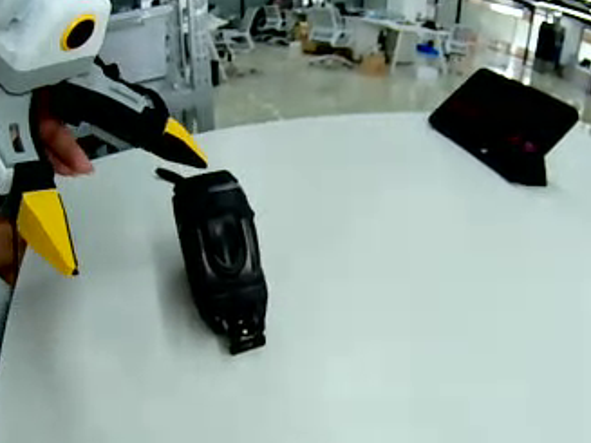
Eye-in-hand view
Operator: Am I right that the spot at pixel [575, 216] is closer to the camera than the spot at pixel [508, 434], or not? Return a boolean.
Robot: false
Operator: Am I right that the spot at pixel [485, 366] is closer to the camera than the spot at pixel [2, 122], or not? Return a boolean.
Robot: false
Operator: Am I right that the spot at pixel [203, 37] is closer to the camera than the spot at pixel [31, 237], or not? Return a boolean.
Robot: false
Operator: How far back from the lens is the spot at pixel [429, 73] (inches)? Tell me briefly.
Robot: The depth is 158 inches.
